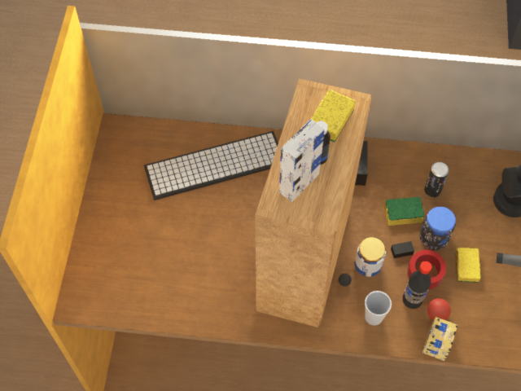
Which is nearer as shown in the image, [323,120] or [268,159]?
[323,120]

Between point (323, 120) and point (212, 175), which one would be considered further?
point (212, 175)

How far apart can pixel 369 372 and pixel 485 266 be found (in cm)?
90.0

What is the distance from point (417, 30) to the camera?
4.090 meters

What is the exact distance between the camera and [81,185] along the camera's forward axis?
103.33 inches

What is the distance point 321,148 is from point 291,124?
19.7cm

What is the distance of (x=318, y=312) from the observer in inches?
92.00

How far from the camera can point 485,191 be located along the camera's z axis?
2.658 metres

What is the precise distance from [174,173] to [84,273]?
0.421m

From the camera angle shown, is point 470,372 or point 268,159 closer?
point 268,159

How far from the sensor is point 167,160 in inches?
106.17

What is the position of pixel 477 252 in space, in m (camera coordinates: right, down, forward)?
(0.646, 0.171, 2.519)

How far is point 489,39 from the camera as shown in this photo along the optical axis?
406.3 cm

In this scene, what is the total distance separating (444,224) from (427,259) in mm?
130

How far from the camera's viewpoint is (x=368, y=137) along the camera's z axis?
9.049ft

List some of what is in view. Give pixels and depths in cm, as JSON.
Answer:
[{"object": "jar", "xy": [437, 228], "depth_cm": 245.3}, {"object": "sponge", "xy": [404, 211], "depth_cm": 257.6}]

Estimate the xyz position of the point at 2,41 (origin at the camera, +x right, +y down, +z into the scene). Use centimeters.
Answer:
(-123.6, -74.0, 405.6)

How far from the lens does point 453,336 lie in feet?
7.657
